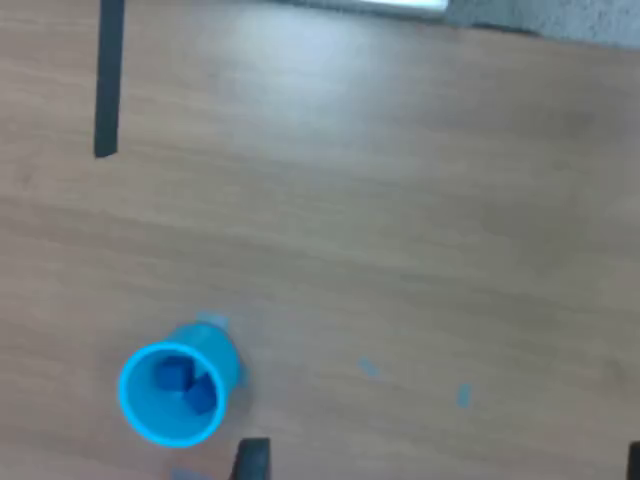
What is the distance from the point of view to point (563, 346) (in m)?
0.556

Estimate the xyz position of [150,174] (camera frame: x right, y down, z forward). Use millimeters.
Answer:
(-160, -64, 581)

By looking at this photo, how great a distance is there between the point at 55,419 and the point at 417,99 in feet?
1.636

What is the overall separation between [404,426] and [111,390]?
0.303 meters

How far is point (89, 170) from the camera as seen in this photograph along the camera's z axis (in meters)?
0.589

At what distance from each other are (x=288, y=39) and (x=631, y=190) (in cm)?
31.7

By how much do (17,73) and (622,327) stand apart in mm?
598

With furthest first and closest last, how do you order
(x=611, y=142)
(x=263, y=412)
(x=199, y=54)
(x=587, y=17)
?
1. (x=587, y=17)
2. (x=263, y=412)
3. (x=199, y=54)
4. (x=611, y=142)

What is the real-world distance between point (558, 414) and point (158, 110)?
46.4 centimetres

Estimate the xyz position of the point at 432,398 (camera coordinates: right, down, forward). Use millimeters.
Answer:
(108, 150, 586)

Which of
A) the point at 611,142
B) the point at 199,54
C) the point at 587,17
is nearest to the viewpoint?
the point at 611,142

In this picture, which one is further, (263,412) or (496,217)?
(263,412)

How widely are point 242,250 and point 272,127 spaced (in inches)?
4.73

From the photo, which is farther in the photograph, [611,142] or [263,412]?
[263,412]

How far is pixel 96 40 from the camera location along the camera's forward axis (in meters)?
0.560

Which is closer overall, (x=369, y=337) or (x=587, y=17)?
(x=369, y=337)

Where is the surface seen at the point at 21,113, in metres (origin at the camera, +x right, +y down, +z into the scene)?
(-0.283, -0.122, 0.587)

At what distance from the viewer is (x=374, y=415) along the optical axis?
1.968 ft

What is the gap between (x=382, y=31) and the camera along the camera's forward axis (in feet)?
1.703

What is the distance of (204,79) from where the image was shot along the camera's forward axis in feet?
1.812

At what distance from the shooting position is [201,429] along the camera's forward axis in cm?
55.4

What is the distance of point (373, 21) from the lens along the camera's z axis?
51.9 centimetres

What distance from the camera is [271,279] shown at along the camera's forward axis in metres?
0.585
